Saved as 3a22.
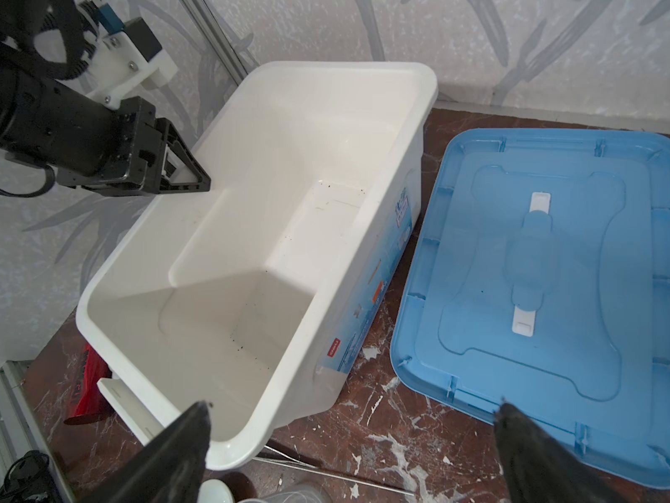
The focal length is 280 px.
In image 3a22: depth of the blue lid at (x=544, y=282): 289 mm
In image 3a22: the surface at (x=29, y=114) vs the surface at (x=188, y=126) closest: The surface at (x=29, y=114)
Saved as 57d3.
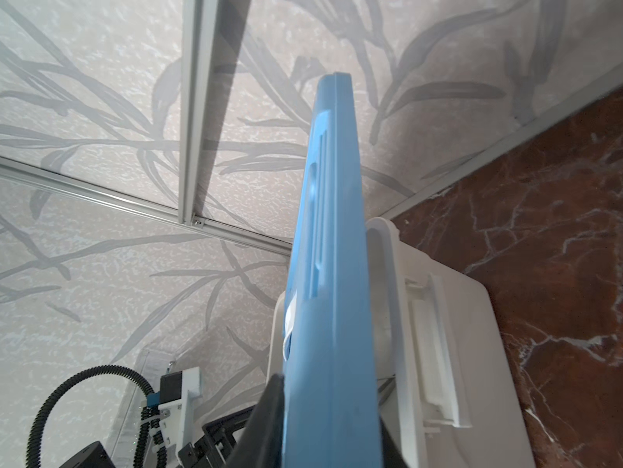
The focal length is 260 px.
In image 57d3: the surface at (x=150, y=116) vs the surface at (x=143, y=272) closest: The surface at (x=150, y=116)
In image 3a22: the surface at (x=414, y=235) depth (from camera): 373 mm
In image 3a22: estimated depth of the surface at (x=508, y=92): 418 mm
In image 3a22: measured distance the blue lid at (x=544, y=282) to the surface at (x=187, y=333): 396 mm
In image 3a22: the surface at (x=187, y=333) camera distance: 333 mm
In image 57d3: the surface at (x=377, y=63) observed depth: 312 mm
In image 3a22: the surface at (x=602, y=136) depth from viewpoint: 323 mm
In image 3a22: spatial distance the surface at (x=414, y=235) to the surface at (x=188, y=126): 600 mm
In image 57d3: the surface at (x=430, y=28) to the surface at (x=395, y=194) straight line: 283 mm
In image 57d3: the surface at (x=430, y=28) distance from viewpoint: 274 mm
